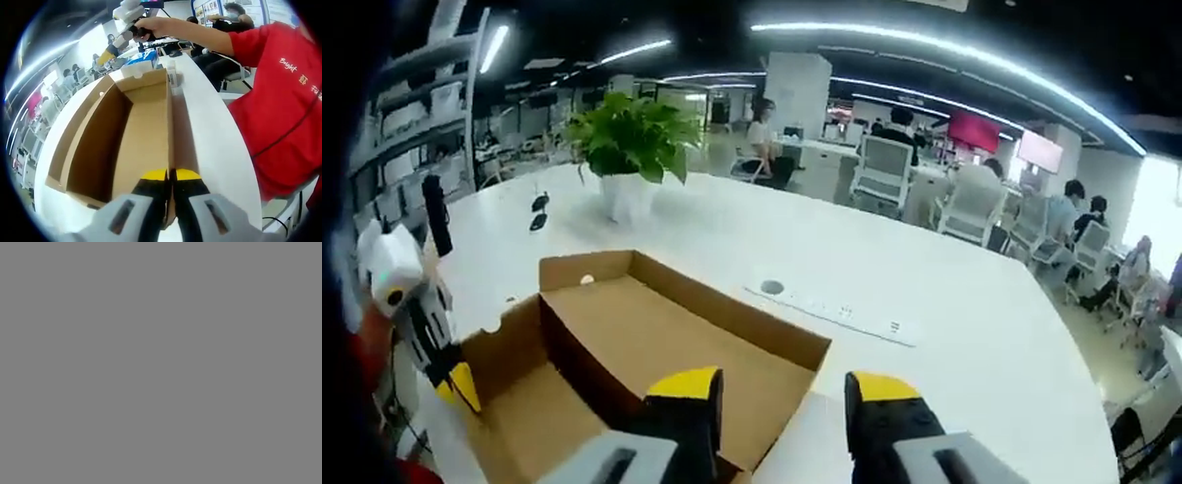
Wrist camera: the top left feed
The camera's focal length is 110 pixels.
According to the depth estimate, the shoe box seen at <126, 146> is 0.222m from the camera.
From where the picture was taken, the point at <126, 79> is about 0.264m away.
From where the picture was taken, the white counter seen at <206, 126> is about 0.220m away.
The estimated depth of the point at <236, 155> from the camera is 0.163m.
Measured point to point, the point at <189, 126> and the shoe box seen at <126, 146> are 0.147m apart.
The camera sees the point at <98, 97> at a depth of 0.325m.
